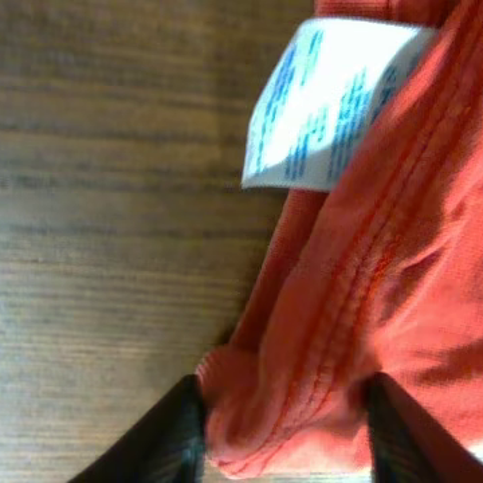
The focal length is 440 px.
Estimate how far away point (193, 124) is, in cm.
8.9
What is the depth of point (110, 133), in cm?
8.7
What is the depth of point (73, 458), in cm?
11.6
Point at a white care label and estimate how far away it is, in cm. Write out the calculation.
Pixel: (349, 59)
Edges: (276, 69), (368, 127)
Size in pixels = √((368 - 276)² + (127 - 69)²) = 109 px
Actual size ≈ 2.1 cm
Distance = focal length × actual size / size in pixels = 440 × 2.1 / 109 = 8.5 cm
